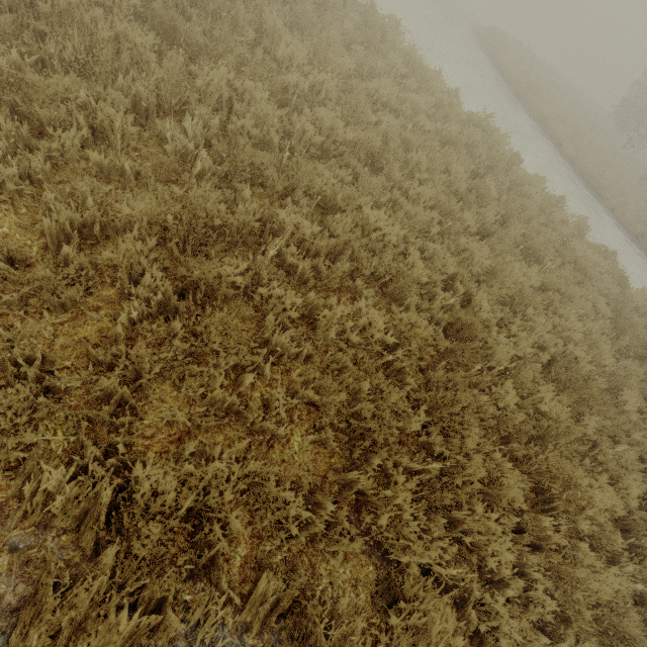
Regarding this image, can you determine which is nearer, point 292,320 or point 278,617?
point 278,617

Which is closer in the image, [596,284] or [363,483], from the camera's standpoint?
[363,483]

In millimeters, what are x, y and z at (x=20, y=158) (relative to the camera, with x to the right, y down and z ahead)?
(-2843, -1552, 3037)

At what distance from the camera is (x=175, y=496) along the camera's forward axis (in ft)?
7.36

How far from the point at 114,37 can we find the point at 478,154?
803cm

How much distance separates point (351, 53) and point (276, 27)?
9.85ft

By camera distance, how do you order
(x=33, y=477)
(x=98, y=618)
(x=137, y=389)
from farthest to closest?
(x=137, y=389)
(x=33, y=477)
(x=98, y=618)

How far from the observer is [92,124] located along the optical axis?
11.6 ft

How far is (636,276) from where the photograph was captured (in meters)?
13.1

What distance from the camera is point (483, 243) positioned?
660cm

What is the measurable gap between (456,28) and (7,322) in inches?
1005

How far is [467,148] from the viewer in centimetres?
922

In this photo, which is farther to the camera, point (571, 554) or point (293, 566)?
point (571, 554)

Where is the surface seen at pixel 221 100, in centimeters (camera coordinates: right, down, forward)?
(-152, -333, 484)

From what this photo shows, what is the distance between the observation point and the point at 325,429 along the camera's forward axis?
326 cm

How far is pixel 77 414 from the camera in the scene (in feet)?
8.15

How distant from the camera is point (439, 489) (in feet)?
11.2

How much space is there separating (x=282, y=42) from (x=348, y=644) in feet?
25.6

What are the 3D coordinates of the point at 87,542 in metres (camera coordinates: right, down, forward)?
(-1.49, 1.38, 2.04)

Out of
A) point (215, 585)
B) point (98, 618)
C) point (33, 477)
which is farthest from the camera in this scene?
point (215, 585)

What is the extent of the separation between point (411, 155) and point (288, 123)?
7.87 ft

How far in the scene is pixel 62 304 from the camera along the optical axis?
2.64 m

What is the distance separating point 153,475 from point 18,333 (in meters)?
1.61
